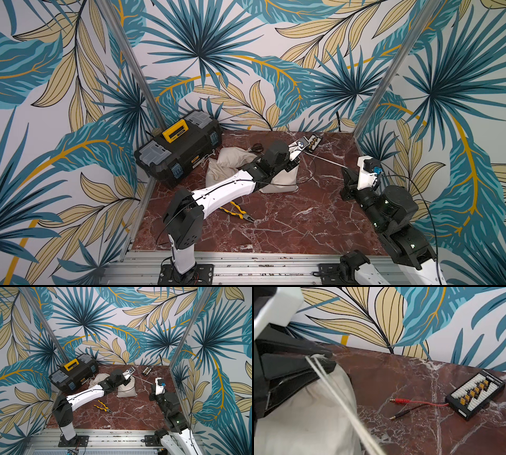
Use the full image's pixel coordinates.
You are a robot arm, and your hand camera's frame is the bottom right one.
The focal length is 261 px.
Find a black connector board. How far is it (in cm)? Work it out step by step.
Position in the image: (475, 395)
Edge pixels: (466, 381), (484, 405)
Apparent size = sqrt((484 - 466)**2 + (405 - 381)**2) = 30 px
Actual size ~ 6.8 cm
Depth = focal length * actual size / apparent size = 261 * 6.8 / 30 = 59.2 cm
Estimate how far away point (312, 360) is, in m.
0.25
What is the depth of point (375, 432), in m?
0.55
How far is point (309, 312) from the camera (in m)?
0.76
